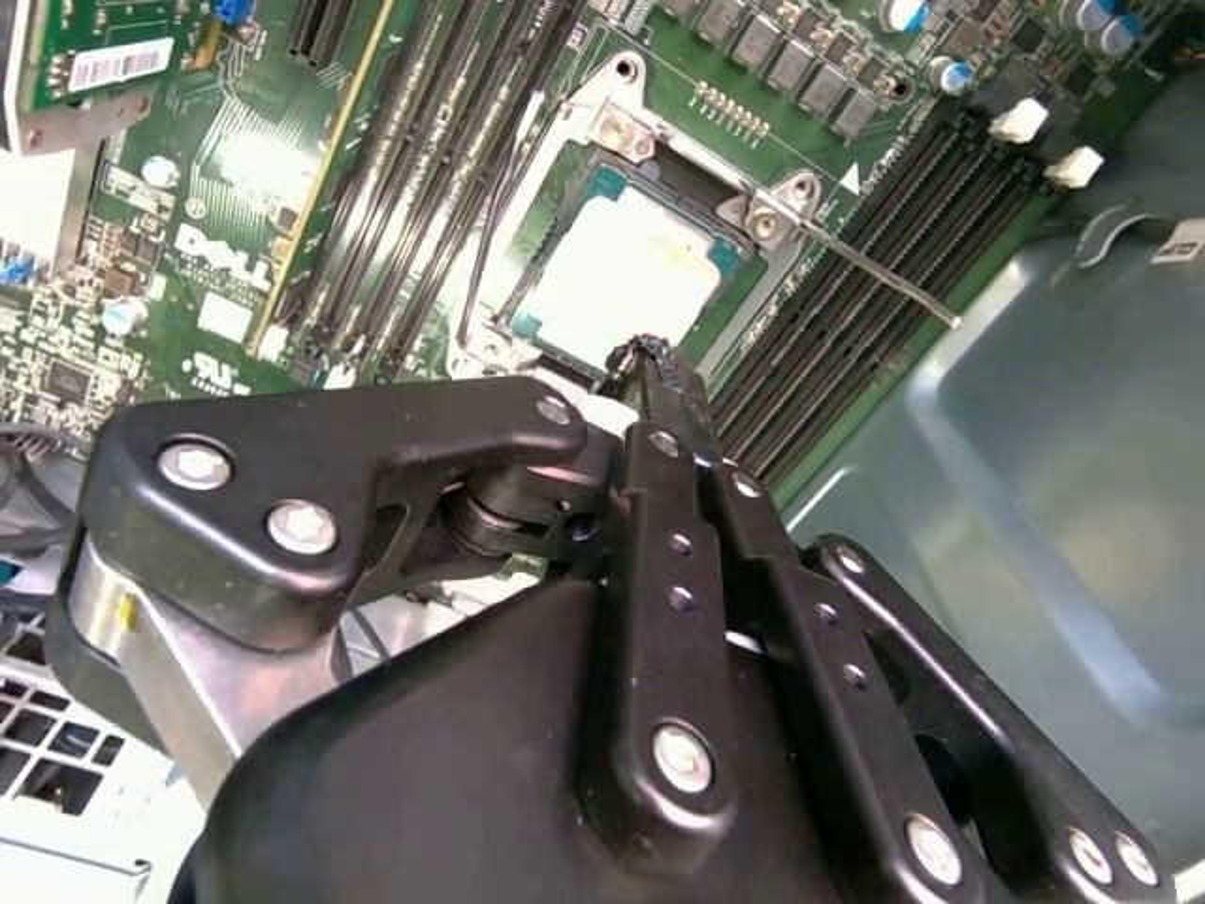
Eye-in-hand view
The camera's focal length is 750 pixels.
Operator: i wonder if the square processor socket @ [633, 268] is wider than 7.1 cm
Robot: no
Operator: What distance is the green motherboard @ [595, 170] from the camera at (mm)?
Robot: 192 mm
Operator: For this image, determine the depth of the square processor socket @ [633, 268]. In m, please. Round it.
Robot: 0.20 m
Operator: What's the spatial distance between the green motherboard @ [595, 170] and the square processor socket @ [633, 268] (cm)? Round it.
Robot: 3 cm
